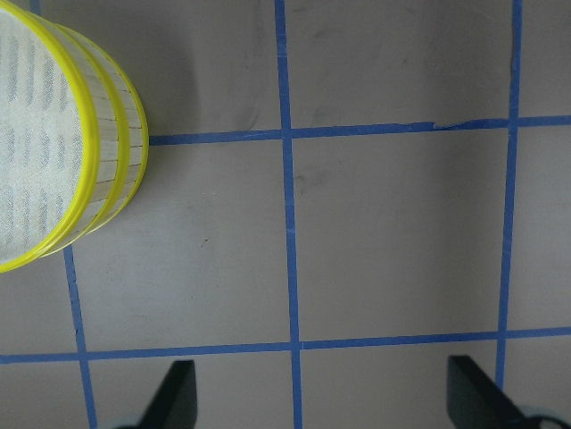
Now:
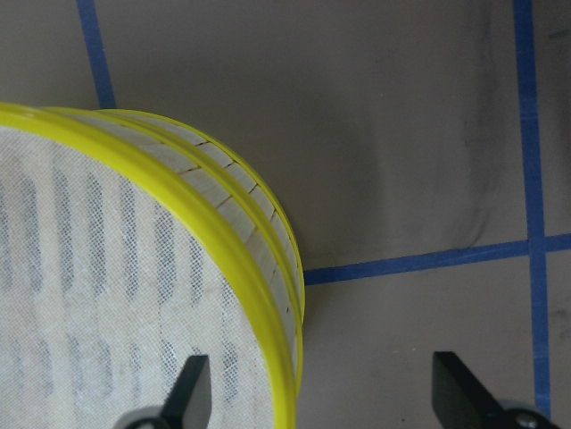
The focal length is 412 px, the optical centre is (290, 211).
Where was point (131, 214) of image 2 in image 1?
[32, 58]
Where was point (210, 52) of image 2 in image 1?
out of view
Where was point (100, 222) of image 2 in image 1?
[16, 61]
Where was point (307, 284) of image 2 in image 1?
[151, 144]
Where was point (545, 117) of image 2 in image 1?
[291, 57]
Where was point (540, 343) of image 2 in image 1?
[288, 195]
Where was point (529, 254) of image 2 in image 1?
[282, 138]
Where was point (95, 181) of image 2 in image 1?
[15, 40]
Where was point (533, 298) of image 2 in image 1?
[284, 166]
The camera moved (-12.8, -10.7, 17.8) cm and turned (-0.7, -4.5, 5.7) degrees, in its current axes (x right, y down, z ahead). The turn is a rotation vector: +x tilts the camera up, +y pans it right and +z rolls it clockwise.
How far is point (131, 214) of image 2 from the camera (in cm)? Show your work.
Match in image 1: (32, 58)
Lens distortion: small
Corrected for the turn = (32, 58) rotated by (0.7, 4.5, -5.7) degrees = (61, 83)
Shift in y = 83 − 214 = -131 px
Pixels from centre = 83 − 211 = -128 px
Depth = (focal length × move down − pixels from centre × move ahead) / shift = (412 × (-10.7) − (-128) × 17.8) / (-131) = (-4408.4 − (-2278.4)) / (-131) = -2130 / (-131) = 16.3 cm
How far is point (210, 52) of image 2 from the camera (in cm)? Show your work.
Match in image 1: out of view, so can't triangulate
Estimated depth ≈ 23.4 cm
